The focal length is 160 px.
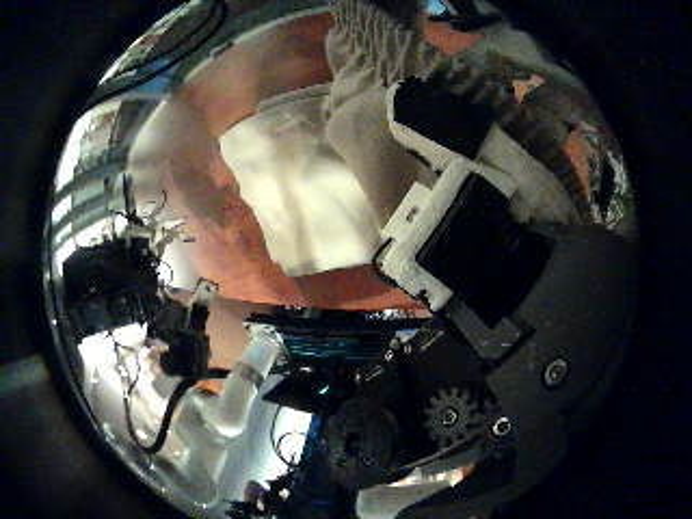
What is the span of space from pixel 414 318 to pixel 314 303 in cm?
26.4

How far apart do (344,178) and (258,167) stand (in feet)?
0.421

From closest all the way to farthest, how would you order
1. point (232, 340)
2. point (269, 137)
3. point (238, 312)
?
point (269, 137)
point (238, 312)
point (232, 340)

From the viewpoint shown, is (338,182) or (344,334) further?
(344,334)

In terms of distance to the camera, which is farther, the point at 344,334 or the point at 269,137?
the point at 344,334

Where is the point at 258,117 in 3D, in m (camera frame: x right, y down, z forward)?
(-0.118, -0.200, 0.175)

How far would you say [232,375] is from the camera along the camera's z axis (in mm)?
308

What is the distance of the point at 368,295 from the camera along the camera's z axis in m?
0.281

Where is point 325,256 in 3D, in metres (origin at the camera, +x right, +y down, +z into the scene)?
(-0.022, 0.001, 0.252)

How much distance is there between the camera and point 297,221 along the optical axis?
0.771 feet

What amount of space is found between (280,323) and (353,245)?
35.0 cm

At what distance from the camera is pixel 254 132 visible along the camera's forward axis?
0.184 metres

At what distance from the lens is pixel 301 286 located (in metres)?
0.299

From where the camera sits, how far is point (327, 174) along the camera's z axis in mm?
191

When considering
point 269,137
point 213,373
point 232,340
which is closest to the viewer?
point 269,137

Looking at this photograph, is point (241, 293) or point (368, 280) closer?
point (368, 280)

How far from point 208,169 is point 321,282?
0.314 metres

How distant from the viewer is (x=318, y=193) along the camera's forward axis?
0.683 ft

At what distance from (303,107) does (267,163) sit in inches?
3.61

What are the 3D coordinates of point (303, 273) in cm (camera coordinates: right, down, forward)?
(-6.1, 3.1, 27.2)

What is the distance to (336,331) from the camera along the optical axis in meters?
0.404

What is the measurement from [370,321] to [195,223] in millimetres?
494

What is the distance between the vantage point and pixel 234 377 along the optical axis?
0.303 m
